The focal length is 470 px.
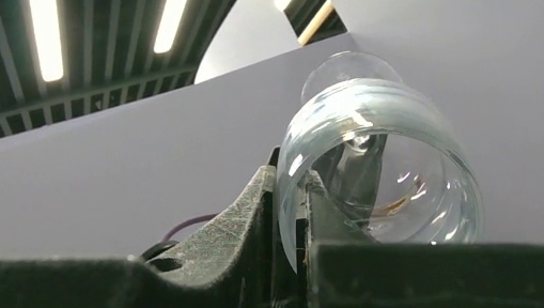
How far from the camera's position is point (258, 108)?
39.72 inches

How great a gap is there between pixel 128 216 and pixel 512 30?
749 millimetres

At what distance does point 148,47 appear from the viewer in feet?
11.405

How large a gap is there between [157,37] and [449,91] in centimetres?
278.0

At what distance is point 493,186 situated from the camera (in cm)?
86.3

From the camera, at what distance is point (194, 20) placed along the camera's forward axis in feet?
11.037

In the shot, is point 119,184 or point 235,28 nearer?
point 119,184

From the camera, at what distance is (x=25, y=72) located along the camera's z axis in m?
3.199

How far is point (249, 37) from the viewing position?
1401mm

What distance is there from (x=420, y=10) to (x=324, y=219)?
34.34 inches

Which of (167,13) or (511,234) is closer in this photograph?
(511,234)

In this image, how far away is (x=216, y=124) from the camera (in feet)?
3.221

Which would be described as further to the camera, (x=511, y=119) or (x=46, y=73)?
(x=46, y=73)

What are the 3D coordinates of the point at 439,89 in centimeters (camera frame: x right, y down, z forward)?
(33.7, -13.0, 90.1)

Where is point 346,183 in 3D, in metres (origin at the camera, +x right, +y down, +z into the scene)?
(0.024, 0.009, 0.147)

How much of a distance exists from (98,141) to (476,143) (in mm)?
729

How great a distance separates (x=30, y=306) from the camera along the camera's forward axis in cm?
3.5
